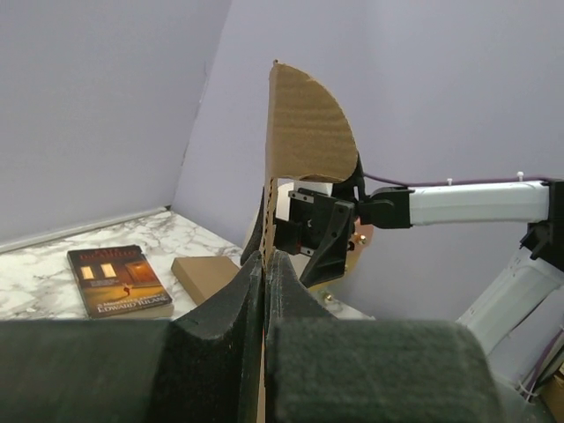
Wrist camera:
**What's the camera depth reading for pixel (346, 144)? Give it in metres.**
0.126 m or so.

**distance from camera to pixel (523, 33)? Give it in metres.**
Roughly 0.694 m.

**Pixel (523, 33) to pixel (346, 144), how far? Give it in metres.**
Around 0.808 m, point to point.

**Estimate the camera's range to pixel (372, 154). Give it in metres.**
The camera is 0.832 m from pixel (372, 154).

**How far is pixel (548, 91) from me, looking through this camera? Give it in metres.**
Roughly 0.698 m.

